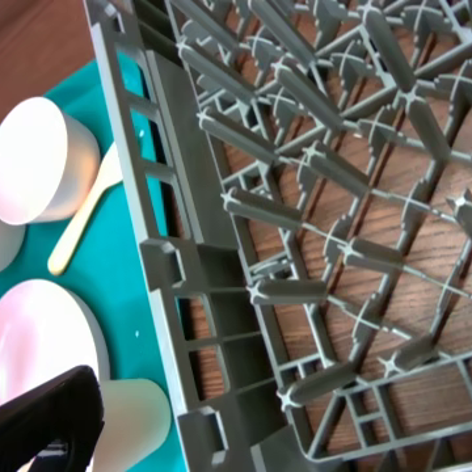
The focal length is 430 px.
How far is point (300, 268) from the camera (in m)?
0.294
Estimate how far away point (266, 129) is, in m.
0.317
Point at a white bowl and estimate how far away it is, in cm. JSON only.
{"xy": [45, 146], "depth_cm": 39.7}
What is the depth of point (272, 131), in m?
0.322
